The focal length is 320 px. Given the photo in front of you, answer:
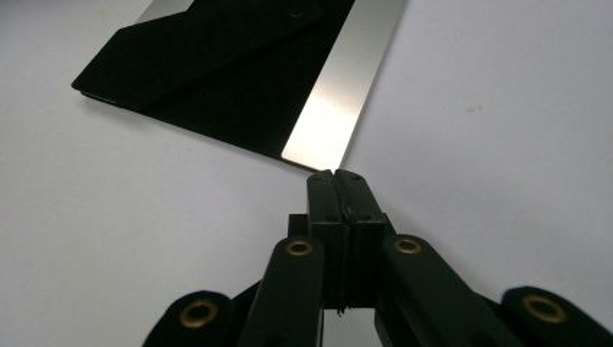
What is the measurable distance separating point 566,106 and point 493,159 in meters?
0.051

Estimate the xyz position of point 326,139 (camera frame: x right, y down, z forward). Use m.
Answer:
(0.010, -0.017, 0.160)

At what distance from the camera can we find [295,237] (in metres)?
0.073

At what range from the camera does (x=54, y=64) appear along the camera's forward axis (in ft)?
0.655

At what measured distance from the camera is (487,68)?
0.558ft

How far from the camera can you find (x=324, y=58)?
0.180m

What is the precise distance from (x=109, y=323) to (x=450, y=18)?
0.782 ft

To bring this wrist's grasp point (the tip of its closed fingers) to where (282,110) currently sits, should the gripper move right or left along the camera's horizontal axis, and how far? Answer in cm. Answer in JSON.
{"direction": "left", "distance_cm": 2.1}

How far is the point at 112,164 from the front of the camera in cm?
16.6

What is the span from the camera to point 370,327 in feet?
0.407

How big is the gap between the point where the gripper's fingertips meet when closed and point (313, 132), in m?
0.057

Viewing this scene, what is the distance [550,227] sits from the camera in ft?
0.441

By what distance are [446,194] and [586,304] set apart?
0.065 m

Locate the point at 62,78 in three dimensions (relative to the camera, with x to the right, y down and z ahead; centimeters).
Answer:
(-15.1, -5.9, 19.4)

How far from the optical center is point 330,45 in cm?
18.4

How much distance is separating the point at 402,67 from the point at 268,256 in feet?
0.408

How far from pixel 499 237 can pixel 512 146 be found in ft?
0.154

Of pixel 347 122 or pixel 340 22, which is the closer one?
pixel 347 122

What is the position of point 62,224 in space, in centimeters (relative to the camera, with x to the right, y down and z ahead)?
(-12.0, 2.6, 15.4)

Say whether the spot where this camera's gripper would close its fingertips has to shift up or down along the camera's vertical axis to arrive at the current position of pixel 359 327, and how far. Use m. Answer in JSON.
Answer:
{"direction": "down", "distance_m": 0.055}

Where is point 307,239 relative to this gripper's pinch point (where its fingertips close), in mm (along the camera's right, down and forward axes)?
(-9, 9, -40)

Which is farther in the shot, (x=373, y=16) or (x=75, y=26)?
(x=75, y=26)

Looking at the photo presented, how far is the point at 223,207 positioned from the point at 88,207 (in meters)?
0.070

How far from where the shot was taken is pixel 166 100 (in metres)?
0.176

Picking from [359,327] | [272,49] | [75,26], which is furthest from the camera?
[75,26]

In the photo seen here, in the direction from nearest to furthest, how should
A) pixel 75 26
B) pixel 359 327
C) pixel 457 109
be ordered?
pixel 359 327, pixel 457 109, pixel 75 26

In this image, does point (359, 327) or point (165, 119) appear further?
point (165, 119)
